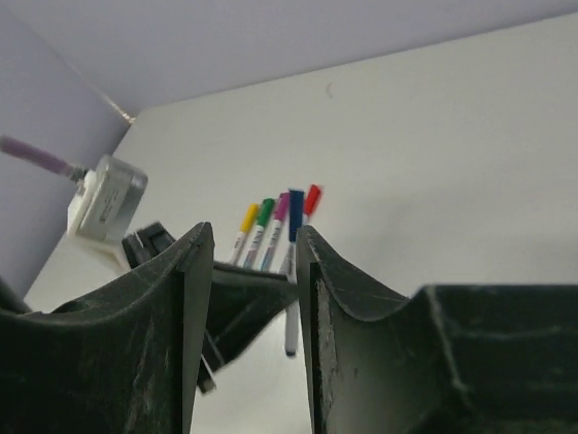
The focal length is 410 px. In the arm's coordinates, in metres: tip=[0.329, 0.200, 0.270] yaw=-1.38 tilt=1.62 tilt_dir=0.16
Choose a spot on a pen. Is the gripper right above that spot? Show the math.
Pen: pixel (268, 204)
Where the gripper would land: (428, 401)
Gap right in the image ≈ -0.136 m
Gap up in the image ≈ 0.245 m
Image right, in the arm's axes = (cos(yaw), sin(yaw)) = (cos(-1.38), sin(-1.38)) = (0.190, -0.982)
Image up, in the arm's axes = (-sin(yaw), cos(yaw)) = (0.982, 0.190)
Move = gap right × image right + gap up × image up = -0.136 × (0.190, -0.982) + 0.245 × (0.982, 0.190) = (0.215, 0.180) m
Target = tip + move = (0.329, 0.200) + (0.215, 0.180) = (0.544, 0.380) m
Length of the move = √(0.215² + 0.180²) = 0.280 m
Lined up (within 0.02 m)? 0.280 ≥ 0.02, so no
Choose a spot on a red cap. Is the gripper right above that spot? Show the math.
Red cap: pixel (314, 196)
Where the gripper would land: (428, 401)
Gap right in the image ≈ -0.074 m
Gap up in the image ≈ 0.235 m
Image right, in the arm's axes = (cos(yaw), sin(yaw)) = (cos(-1.38), sin(-1.38)) = (0.190, -0.982)
Image up, in the arm's axes = (-sin(yaw), cos(yaw)) = (0.982, 0.190)
Move = gap right × image right + gap up × image up = -0.074 × (0.190, -0.982) + 0.235 × (0.982, 0.190) = (0.217, 0.117) m
Target = tip + move = (0.329, 0.200) + (0.217, 0.117) = (0.546, 0.317) m
Length of the move = √(0.217² + 0.117²) = 0.247 m
Lined up (within 0.02 m)? 0.247 ≥ 0.02, so no
